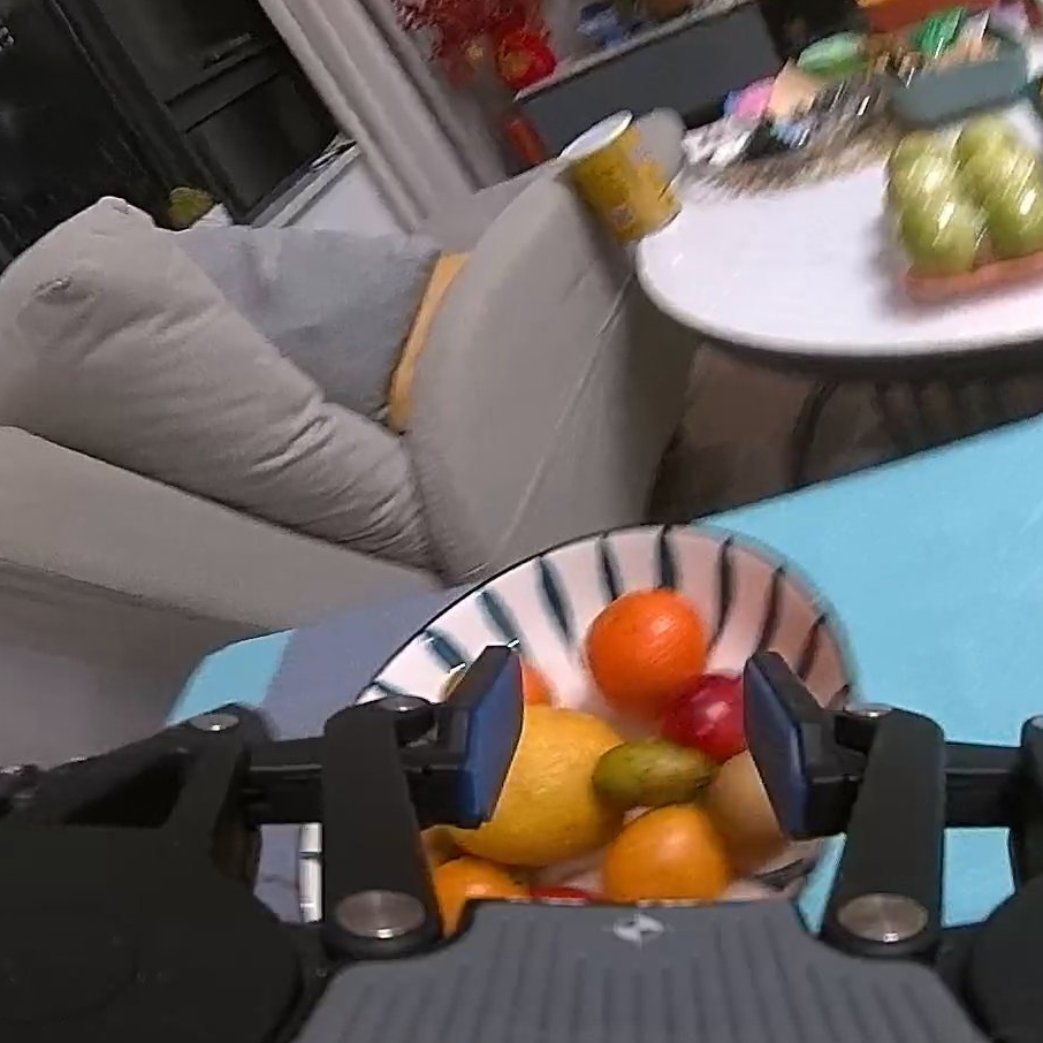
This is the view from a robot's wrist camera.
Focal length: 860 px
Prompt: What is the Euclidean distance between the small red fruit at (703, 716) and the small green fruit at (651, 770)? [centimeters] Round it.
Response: 2 centimeters.

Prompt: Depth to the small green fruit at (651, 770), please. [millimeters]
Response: 204 millimeters.

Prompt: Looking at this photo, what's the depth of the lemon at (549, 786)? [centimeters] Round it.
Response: 21 centimeters.

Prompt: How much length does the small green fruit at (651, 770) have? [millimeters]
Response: 31 millimeters.

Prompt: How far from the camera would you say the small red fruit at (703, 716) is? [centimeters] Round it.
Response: 22 centimeters.

